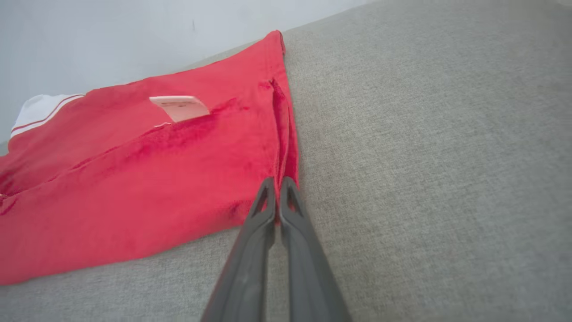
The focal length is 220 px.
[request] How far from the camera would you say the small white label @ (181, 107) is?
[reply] ~15.6 centimetres
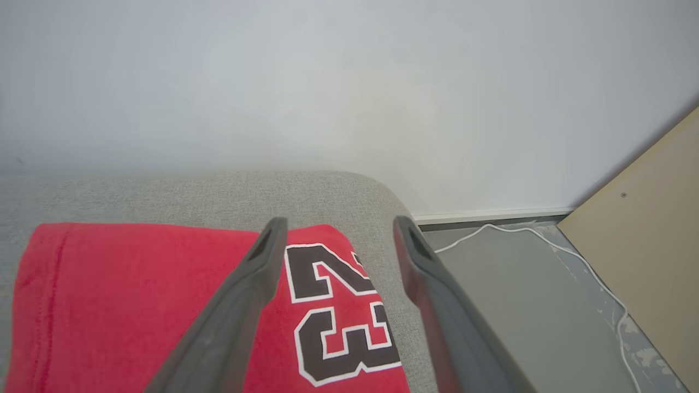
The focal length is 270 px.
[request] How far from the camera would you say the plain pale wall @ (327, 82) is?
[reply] ~39.5 centimetres
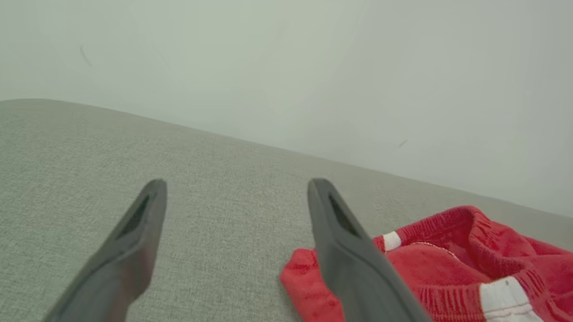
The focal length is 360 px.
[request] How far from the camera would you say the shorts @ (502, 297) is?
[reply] ~20.1 centimetres
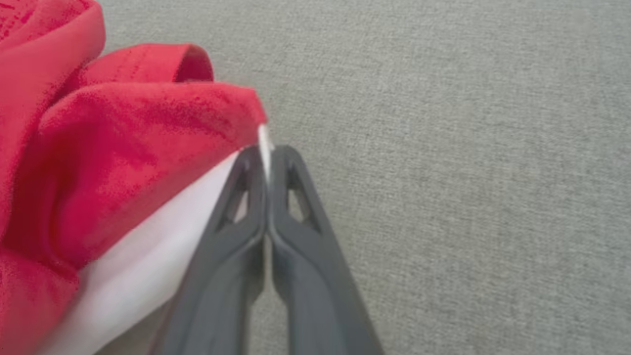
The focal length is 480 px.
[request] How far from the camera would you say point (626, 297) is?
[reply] ~14.5 centimetres
